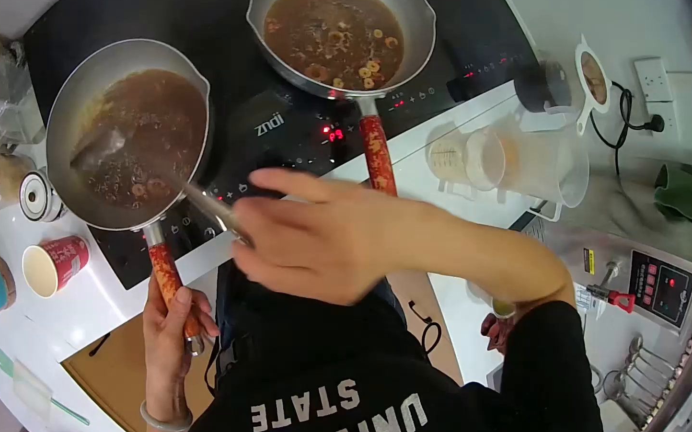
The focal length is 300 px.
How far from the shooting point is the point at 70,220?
1.110ft

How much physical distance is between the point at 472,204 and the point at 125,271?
0.640m

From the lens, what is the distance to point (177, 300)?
0.828 ft

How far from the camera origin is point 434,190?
21.56 inches

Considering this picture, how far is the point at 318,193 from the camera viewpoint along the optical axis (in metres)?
0.179

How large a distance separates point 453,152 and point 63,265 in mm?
645

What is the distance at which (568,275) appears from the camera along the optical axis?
0.250m

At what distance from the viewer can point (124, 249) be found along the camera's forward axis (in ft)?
1.071

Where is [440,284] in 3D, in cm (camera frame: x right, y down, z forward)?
(20.1, 14.0, 58.4)

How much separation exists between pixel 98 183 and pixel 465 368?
2.861 ft

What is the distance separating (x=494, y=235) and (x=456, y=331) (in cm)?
46.1

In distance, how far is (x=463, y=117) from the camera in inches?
21.27

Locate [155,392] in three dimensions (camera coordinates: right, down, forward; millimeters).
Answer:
(-203, 197, 229)

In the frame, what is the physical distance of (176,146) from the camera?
31.6 cm

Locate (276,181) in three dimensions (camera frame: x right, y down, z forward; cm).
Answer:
(-4.4, -2.3, 18.5)

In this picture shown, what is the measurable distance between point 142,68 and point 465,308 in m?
0.750

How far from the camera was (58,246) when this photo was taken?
287 mm
